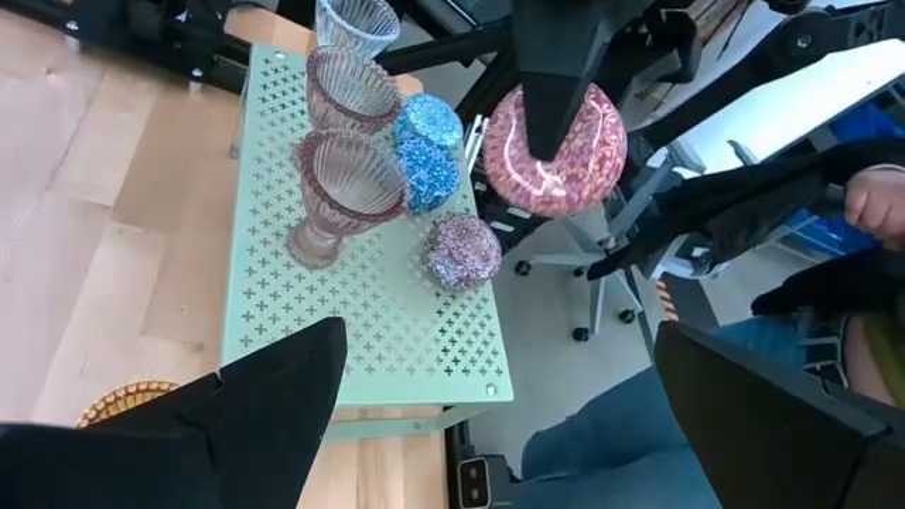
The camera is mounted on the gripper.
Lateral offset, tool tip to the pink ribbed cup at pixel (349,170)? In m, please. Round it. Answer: 0.08 meters to the left
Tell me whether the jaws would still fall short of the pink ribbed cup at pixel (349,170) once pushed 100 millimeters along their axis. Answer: yes
